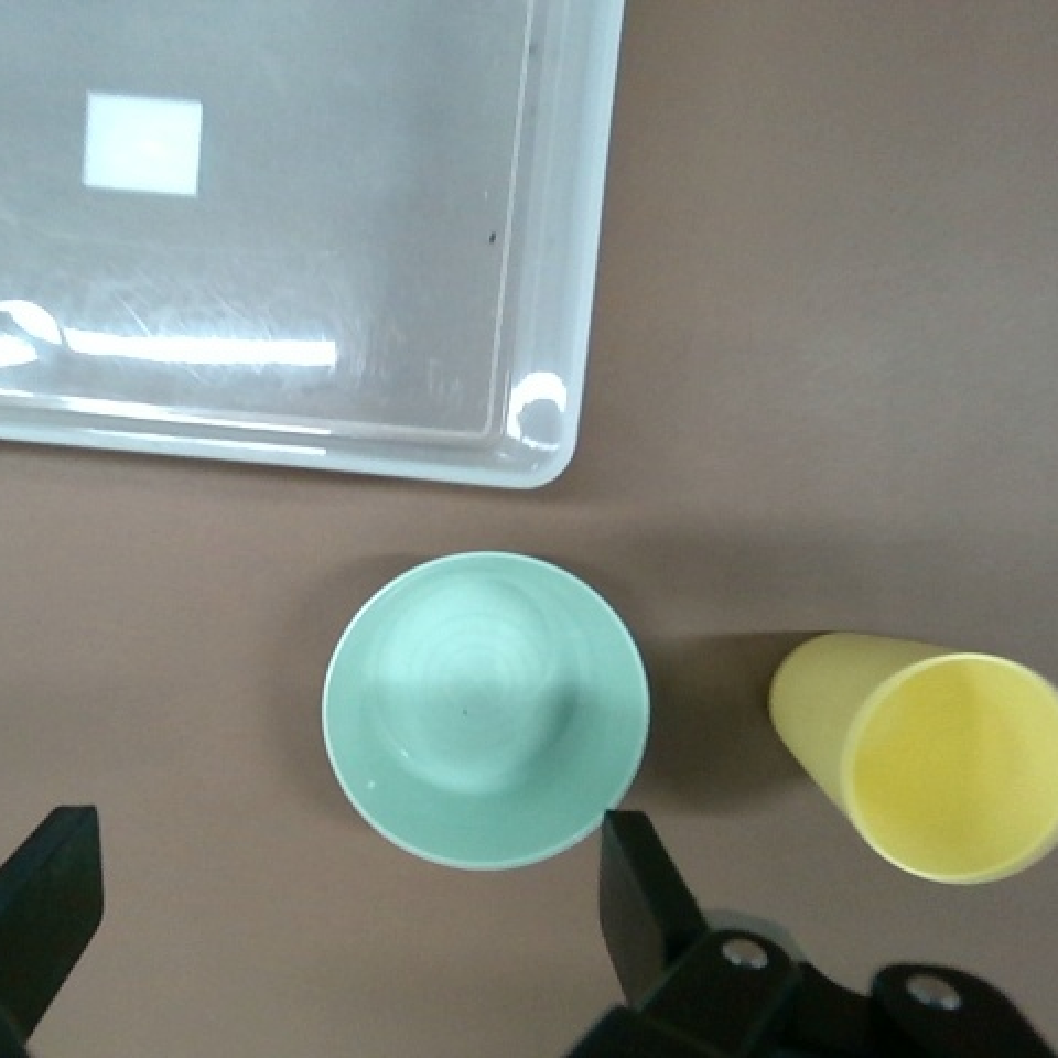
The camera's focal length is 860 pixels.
Q1. Suppose the photo fades out column by column, beginning on the left. Is the cup gone before the middle of the picture?
A: no
B: yes
A1. A

Q2. After spinning the image half a turn, is the cup on the left-hand side?
A: yes
B: no
A2. A

